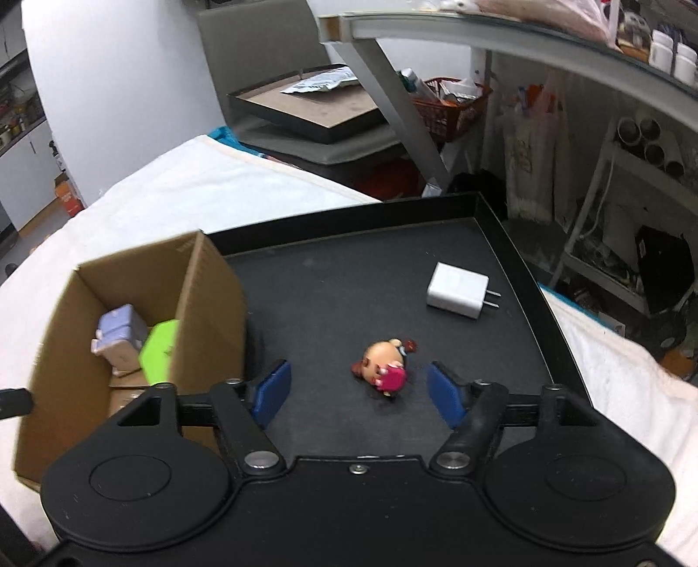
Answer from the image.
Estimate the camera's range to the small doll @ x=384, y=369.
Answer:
Maybe 8 in.
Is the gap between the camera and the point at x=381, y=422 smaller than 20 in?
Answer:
Yes
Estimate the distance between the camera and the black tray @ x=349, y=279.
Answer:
Depth: 12 in.
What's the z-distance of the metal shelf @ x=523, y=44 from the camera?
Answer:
Maybe 7 in.
